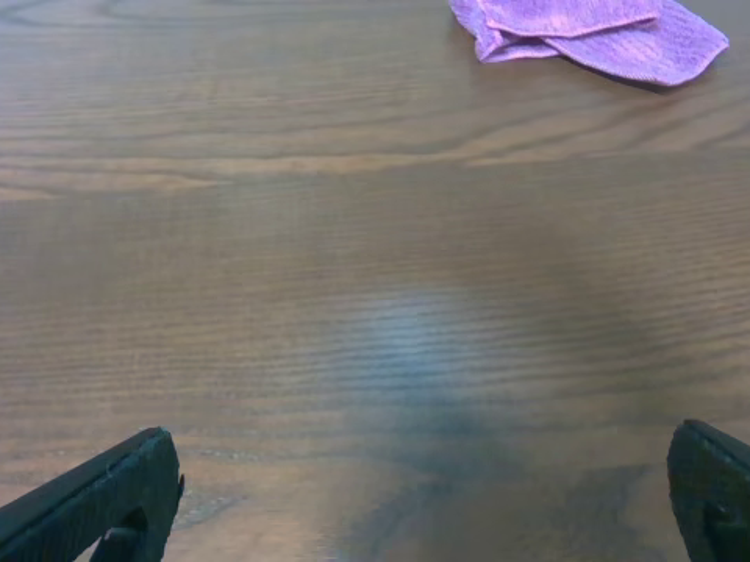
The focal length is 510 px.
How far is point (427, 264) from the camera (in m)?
0.258
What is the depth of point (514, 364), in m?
0.224
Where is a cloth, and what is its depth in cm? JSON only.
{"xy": [641, 39], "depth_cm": 35.5}
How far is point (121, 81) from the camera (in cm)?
37.1
